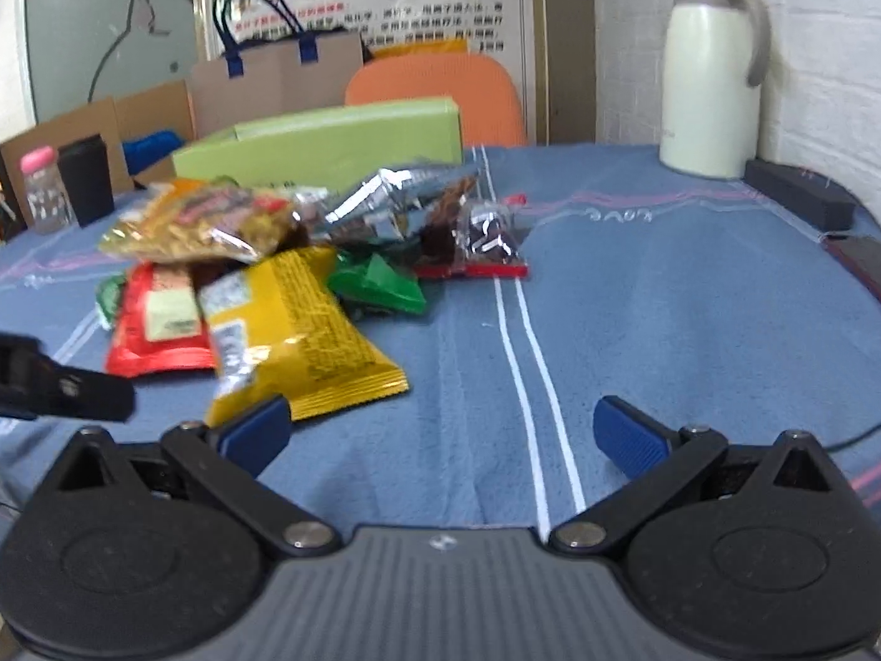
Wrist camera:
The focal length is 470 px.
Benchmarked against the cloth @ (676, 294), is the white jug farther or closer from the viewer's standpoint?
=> farther
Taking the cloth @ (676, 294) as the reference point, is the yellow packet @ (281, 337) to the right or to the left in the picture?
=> left
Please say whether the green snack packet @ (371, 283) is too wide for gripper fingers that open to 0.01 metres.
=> yes
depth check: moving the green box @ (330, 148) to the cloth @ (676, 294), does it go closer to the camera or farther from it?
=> closer
